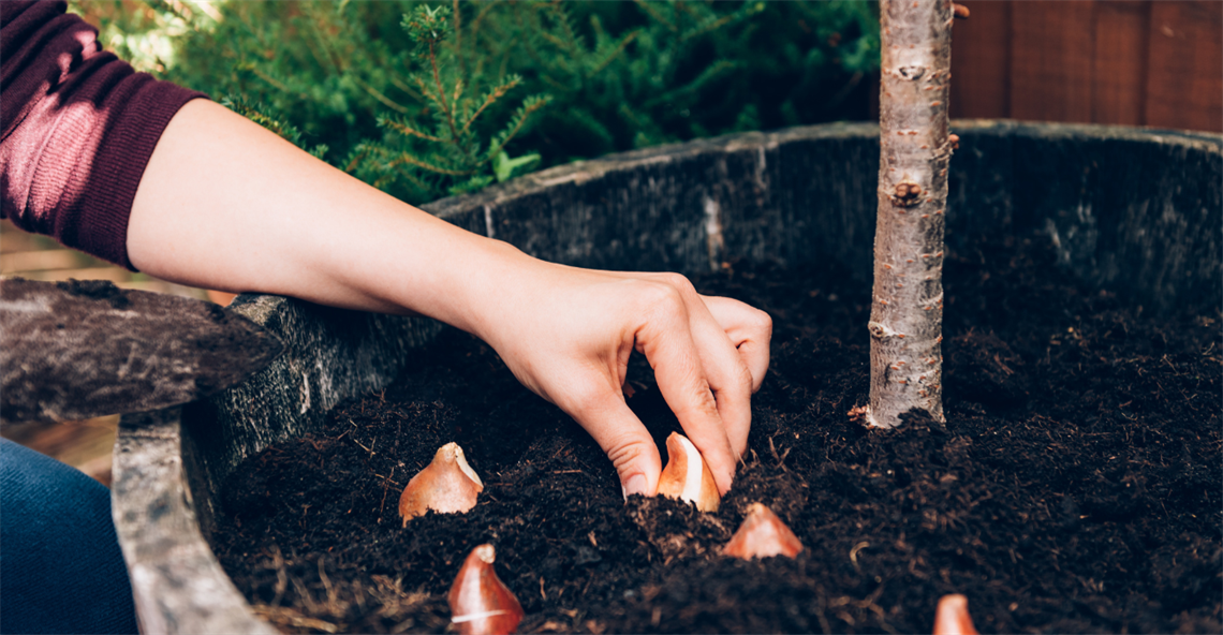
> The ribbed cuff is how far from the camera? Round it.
Approx. 38 centimetres.
